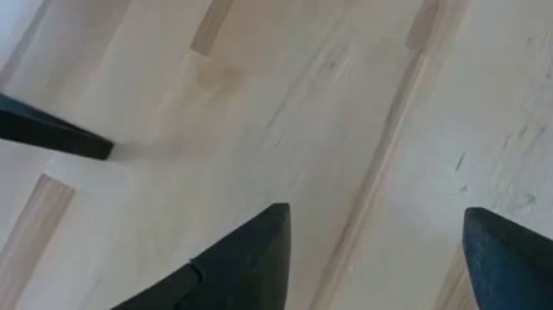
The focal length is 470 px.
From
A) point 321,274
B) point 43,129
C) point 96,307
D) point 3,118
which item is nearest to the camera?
point 3,118

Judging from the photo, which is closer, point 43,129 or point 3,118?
point 3,118

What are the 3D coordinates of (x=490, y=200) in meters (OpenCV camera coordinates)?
(0.108, 0.023, 0.224)

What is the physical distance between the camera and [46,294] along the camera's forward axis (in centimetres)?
26.2

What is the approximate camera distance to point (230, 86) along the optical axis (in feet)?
0.842

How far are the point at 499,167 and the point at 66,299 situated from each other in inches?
9.25

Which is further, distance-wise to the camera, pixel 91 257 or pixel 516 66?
pixel 91 257

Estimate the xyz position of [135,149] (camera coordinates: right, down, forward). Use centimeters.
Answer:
(-7.5, -0.3, 26.3)

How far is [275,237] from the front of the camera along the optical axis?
89 millimetres

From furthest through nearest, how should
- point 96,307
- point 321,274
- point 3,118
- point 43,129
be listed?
1. point 96,307
2. point 321,274
3. point 43,129
4. point 3,118

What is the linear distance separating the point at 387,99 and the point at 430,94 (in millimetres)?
23

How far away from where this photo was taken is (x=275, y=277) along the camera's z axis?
0.298 ft

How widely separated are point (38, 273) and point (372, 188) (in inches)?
7.20

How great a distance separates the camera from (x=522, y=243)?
0.260 feet

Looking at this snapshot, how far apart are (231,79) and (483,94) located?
0.134m

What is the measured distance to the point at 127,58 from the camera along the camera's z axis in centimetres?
27.0

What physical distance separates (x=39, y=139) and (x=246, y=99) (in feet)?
0.320

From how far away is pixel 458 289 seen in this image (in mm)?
222

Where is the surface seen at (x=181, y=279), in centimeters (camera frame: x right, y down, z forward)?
(-1.4, 1.9, 7.3)

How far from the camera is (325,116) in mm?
245

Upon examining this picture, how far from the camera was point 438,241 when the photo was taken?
22.7cm

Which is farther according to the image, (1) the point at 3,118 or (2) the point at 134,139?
(2) the point at 134,139
